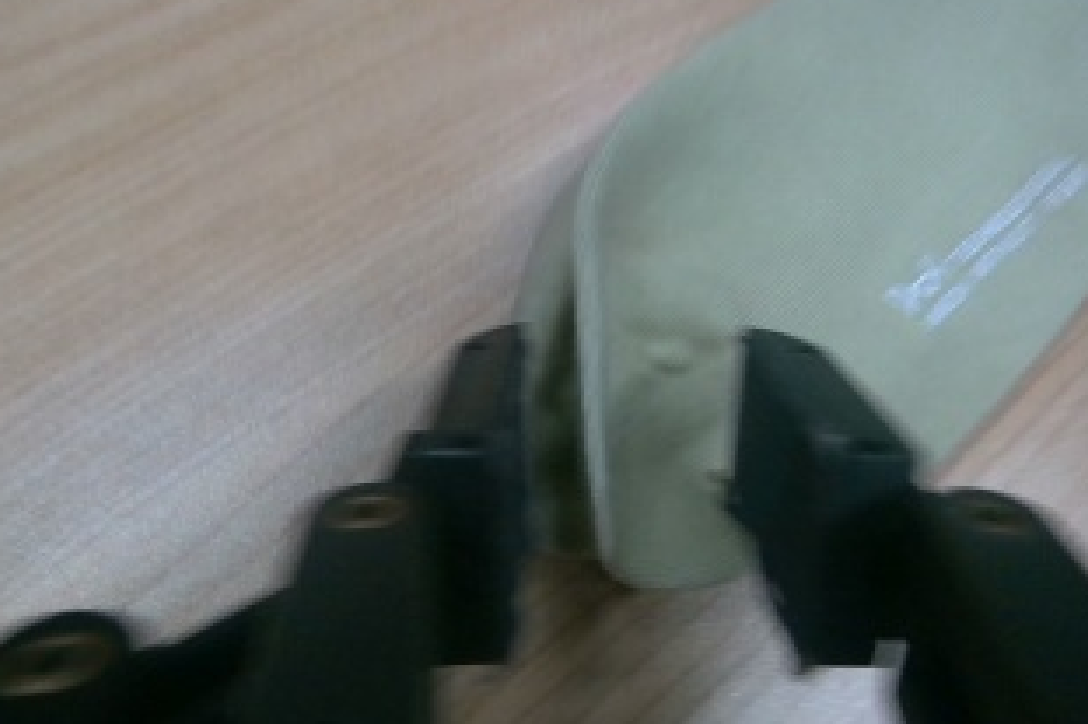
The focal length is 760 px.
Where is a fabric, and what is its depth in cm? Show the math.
Location: (876, 187)
Edges: (706, 46), (1024, 367)
Apparent size = √((1024 − 706)² + (367 − 46)²) = 452 px
Actual size ≈ 7.9 cm
Depth = focal length × actual size ÷ apparent size = 760 × 7.9 ÷ 452 = 13.3 cm
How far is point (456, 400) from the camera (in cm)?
8.3
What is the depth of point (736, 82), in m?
0.130
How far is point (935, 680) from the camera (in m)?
0.064
